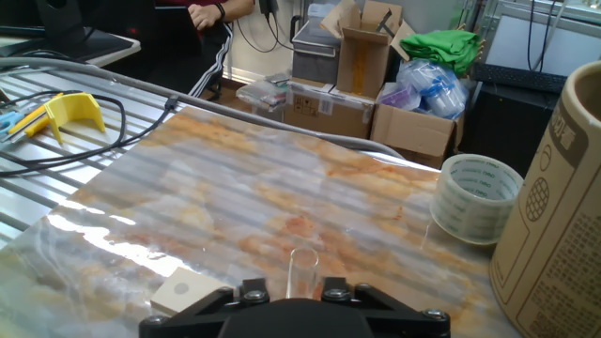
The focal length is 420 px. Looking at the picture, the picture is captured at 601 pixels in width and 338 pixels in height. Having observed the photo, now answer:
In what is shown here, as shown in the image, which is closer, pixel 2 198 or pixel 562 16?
pixel 2 198

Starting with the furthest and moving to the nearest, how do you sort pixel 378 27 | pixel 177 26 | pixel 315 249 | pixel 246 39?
1. pixel 246 39
2. pixel 378 27
3. pixel 177 26
4. pixel 315 249

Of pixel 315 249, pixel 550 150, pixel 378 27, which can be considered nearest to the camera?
pixel 550 150

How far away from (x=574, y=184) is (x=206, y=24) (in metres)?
1.39

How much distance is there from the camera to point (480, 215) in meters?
0.47

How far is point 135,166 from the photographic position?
1.816ft

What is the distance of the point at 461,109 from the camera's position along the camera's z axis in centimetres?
155.8

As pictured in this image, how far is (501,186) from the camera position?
51.3 cm

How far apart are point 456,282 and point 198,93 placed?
3.769ft

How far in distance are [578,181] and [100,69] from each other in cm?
72.7

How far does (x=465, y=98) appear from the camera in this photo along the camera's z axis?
1597 mm

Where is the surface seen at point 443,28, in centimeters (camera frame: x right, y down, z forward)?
(60.1, -58.4, 182.5)

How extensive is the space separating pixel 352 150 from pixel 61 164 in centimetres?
38.9

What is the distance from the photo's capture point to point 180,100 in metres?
0.70

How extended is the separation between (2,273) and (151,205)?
0.508 feet

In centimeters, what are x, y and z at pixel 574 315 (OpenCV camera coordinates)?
(21.9, 12.2, 34.3)

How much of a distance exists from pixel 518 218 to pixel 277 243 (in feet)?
0.79

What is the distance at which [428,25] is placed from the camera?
183.6cm

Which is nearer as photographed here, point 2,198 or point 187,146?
point 2,198

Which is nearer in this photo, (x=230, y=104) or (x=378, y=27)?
(x=378, y=27)

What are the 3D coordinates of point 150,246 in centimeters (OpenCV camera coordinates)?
(-16.1, 8.6, 44.9)

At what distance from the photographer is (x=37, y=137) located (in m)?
0.59

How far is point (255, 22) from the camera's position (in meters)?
2.19
